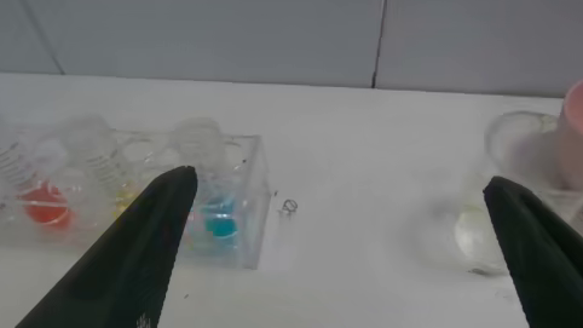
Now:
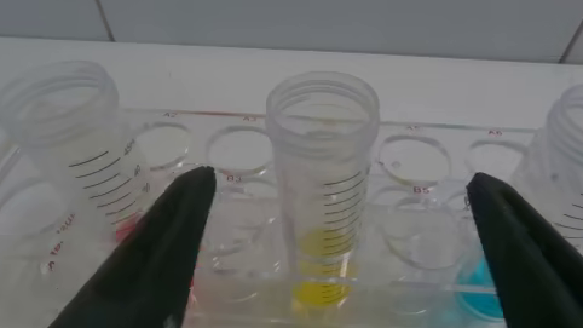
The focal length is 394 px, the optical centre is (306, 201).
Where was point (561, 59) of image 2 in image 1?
[372, 86]
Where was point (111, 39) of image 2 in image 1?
[62, 73]
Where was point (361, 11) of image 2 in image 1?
[225, 54]
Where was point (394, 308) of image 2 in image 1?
[187, 237]
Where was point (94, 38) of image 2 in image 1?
[48, 72]
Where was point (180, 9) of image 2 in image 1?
[106, 52]
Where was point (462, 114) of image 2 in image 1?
[284, 125]
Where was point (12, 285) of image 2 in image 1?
out of view
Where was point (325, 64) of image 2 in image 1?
[205, 90]
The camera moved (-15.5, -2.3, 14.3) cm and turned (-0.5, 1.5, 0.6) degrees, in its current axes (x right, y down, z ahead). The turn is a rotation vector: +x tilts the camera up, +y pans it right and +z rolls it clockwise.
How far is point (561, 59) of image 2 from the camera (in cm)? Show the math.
In image 1: (372, 86)
Lens distortion: small
With the camera's turn undone = (372, 86) rotated by (0.5, -1.5, -0.6) degrees = (360, 82)
Shift in x = 360 − 561 = -201 px
Pixels from centre = 360 − 306 = 54 px
Depth = (focal length × move right − pixels from centre × move ahead) / shift = (394 × (-15.5) − 54 × 14.3) / (-201) = (-6107 − 772.2) / (-201) = -6879.2 / (-201) = 34.2 cm
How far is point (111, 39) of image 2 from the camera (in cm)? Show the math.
In image 1: (62, 73)
Lens distortion: small
With the camera's turn undone = (62, 73) rotated by (0.5, -1.5, -0.6) degrees = (45, 70)
Shift in x = 45 − 111 = -66 px
Pixels from centre = 45 − 306 = -261 px
Depth = (focal length × move right − pixels from centre × move ahead) / shift = (394 × (-15.5) − (-261) × 14.3) / (-66) = (-6107 − (-3732.3)) / (-66) = -2374.7 / (-66) = 36.0 cm
